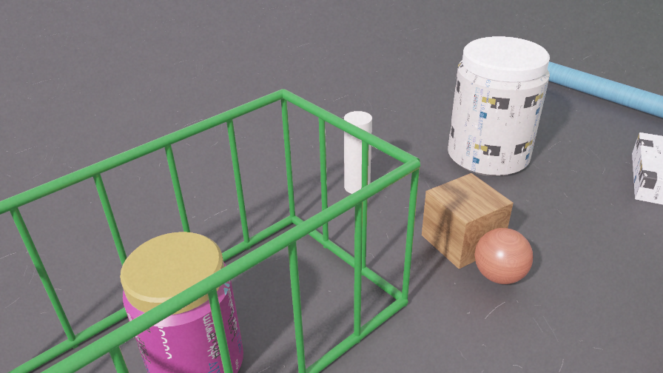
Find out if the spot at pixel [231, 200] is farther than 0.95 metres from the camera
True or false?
False.
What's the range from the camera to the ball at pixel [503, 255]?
0.44 metres.
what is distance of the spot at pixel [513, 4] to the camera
1.04 metres.
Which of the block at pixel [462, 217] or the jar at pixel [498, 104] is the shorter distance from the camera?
The block.
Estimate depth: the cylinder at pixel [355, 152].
0.54 metres.
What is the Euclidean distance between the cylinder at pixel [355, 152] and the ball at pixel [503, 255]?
0.18 metres.
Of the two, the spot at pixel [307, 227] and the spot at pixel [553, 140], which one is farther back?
The spot at pixel [553, 140].
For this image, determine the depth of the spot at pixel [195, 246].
0.36 metres.
